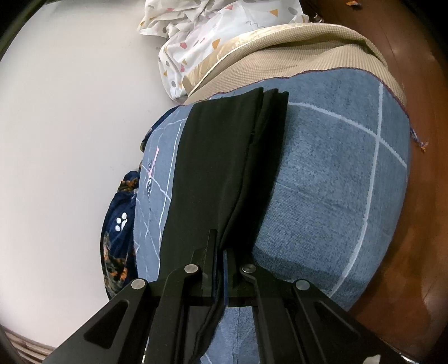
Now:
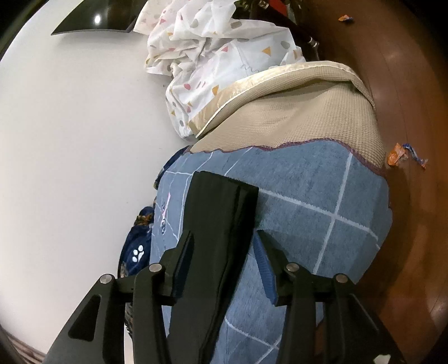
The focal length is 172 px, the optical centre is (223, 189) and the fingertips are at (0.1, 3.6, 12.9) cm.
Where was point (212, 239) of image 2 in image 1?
[218, 171]
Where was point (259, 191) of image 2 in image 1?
[288, 103]
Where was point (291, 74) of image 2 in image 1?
[302, 28]
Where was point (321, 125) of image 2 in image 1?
[343, 60]
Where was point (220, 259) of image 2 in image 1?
[231, 188]
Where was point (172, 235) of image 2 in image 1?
[159, 192]
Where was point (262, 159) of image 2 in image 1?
[280, 84]
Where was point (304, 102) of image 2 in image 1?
[314, 55]
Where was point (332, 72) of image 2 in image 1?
[346, 30]
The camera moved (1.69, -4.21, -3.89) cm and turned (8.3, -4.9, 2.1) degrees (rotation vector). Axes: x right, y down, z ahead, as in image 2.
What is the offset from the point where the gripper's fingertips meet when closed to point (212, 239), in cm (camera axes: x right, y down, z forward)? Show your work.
In image 1: (218, 171)
Lens distortion: small
With the camera's turn undone = (218, 171) rotated by (-8.3, 4.9, -2.1) degrees = (233, 196)
Disparity in y = 196 - 239 = -43 px
Pixels from centre = 196 - 189 = 7 px
Depth = (focal length * move down - pixels from centre * move ahead) / disparity = (172 * (-4.21) - 7 * (-3.89)) / (-43) = (-724.12 - (-27.23)) / (-43) = -696.89 / (-43) = 16.2 cm
Right of the camera = (x - centre x) * depth / focal length = (212 - 223) * 16.2 / 172 = -1.0 cm
Down from the camera = (y - centre y) * depth / focal length = (239 - 189) * 16.2 / 172 = 4.7 cm
From the fingertips = (right, down, depth) - fingertips = (-1.0, 4.7, 16.2) - (0.1, 3.6, 12.9) = (-1.1, 1.1, 3.3) cm
Between the fingers? no
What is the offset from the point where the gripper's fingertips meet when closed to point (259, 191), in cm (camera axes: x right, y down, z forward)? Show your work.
In image 1: (288, 103)
Lens distortion: too large to triangulate
Estimated depth ~ 13.6 cm
Right of the camera = (x - centre x) * depth / focal length = (259 - 223) * 13.6 / 172 = 2.8 cm
Down from the camera = (y - centre y) * depth / focal length = (191 - 189) * 13.6 / 172 = 0.2 cm
From the fingertips = (right, down, depth) - fingertips = (2.8, 0.2, 13.6) - (0.1, 3.6, 12.9) = (2.7, -3.4, 0.7) cm
Between the fingers? no
